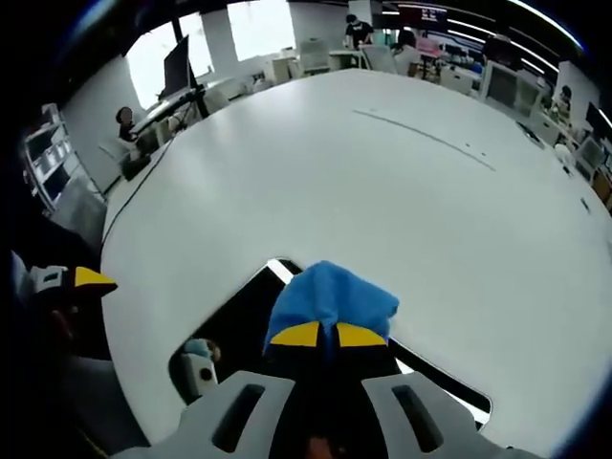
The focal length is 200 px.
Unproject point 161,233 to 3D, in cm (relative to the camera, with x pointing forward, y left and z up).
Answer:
(21.3, 21.3, 0.1)

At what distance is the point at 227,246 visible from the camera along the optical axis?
0.613ft

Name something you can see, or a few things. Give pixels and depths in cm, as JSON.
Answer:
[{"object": "blue cloth", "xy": [329, 292], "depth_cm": 12.5}]

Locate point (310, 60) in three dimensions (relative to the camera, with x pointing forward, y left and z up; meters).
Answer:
(2.303, 0.135, 2.738)

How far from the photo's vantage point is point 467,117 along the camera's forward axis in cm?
35.0

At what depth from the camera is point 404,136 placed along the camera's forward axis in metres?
0.28

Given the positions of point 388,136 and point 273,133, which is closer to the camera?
point 388,136

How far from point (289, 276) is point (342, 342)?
0.08 metres

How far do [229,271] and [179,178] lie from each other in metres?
0.24

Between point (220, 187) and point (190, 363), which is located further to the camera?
point (220, 187)

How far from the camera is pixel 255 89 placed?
338.3 centimetres

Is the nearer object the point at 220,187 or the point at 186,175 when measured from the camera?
the point at 220,187

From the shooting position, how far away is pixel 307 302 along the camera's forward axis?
12.5 centimetres

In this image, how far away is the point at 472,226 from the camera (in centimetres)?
16.8

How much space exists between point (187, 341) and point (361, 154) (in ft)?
0.95

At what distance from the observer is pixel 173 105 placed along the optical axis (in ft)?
1.53

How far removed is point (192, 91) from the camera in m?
0.47

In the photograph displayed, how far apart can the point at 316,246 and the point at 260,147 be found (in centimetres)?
21.4
